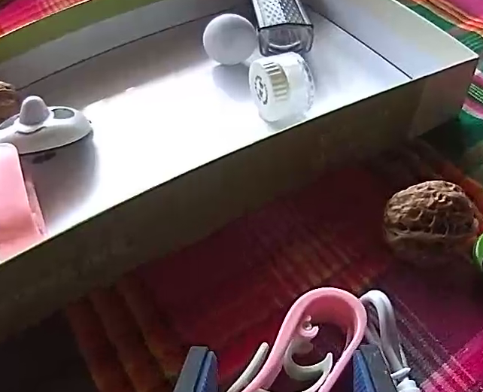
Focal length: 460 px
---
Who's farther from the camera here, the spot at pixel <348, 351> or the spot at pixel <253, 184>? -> The spot at pixel <253, 184>.
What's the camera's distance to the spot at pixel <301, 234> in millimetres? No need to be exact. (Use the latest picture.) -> 161mm.
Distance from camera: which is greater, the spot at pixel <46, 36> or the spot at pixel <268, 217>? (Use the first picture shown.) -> The spot at pixel <46, 36>.
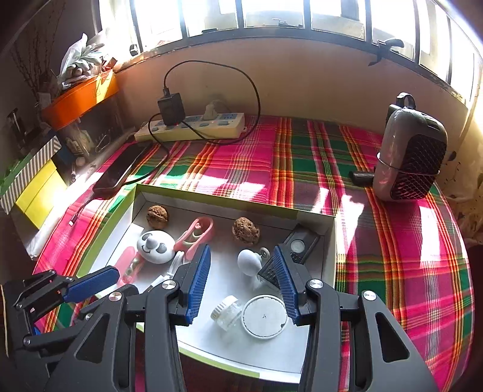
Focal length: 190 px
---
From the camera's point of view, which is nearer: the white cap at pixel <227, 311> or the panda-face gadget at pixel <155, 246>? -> The white cap.
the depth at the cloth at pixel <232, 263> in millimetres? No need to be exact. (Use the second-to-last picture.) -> 155mm.
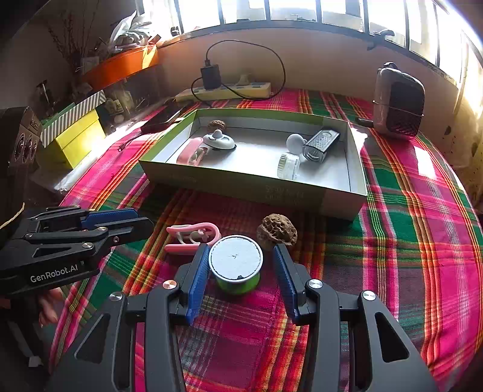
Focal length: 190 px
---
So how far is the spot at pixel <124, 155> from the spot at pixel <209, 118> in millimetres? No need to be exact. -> 173mm.
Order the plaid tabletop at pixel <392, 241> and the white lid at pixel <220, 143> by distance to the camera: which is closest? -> The plaid tabletop.
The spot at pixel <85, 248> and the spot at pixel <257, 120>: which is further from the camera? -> The spot at pixel <257, 120>.
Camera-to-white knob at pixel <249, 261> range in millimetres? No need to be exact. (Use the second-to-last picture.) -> 152mm.
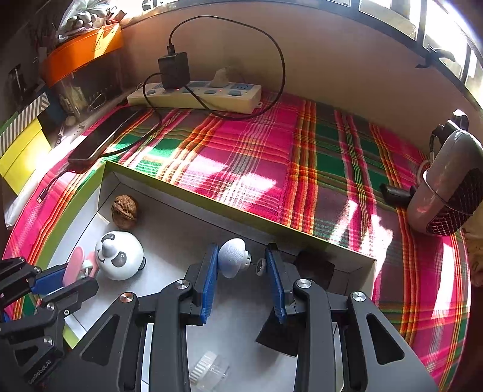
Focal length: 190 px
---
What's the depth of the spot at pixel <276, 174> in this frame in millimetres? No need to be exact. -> 184mm.
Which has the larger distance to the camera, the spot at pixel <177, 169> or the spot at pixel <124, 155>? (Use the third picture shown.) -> The spot at pixel <124, 155>.
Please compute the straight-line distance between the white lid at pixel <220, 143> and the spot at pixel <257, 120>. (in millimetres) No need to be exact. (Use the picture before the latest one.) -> 80mm.
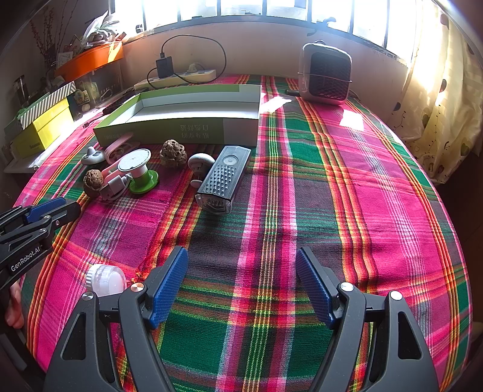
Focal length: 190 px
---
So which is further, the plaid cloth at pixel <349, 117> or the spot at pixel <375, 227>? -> The plaid cloth at pixel <349, 117>.
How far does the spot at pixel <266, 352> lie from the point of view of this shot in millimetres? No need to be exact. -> 80mm.
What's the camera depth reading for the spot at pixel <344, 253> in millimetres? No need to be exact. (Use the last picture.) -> 121mm.
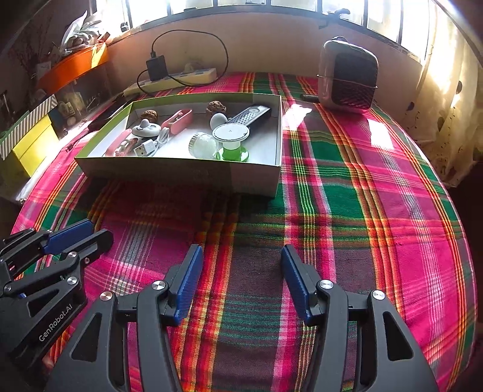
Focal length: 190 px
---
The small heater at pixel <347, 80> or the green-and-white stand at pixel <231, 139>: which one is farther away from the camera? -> The small heater.
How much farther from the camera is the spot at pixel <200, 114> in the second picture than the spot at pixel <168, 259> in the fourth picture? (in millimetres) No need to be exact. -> 311mm.
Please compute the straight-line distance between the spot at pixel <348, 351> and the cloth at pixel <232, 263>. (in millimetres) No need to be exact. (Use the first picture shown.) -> 54mm.
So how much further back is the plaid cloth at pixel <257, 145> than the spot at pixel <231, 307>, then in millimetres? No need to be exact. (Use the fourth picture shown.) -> 99mm.
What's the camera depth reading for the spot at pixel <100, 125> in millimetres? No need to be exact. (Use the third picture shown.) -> 371mm.
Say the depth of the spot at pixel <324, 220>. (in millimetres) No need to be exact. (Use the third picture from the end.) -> 153mm.
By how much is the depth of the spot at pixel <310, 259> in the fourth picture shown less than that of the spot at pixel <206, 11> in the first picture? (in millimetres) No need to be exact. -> 149mm.
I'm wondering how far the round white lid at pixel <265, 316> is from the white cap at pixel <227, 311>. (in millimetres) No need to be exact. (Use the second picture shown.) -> 28mm.
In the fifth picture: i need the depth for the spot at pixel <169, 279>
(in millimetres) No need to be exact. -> 82mm.
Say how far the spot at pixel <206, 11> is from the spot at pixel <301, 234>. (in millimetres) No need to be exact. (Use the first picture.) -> 164mm.
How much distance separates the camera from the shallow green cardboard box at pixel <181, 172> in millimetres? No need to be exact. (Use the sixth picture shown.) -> 148mm.
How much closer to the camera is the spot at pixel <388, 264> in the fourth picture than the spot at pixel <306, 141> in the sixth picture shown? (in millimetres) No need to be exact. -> 83mm.
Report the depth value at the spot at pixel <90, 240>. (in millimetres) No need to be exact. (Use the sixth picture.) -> 105mm.
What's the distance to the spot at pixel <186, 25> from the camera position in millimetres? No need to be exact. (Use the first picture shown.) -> 258mm.
